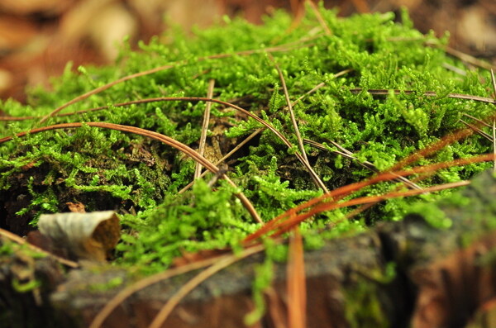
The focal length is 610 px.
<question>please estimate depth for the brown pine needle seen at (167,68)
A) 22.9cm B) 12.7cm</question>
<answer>A</answer>
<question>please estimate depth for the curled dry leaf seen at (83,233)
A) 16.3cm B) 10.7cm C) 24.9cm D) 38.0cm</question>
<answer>A</answer>
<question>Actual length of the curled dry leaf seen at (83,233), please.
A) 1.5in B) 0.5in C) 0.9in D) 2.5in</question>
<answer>C</answer>
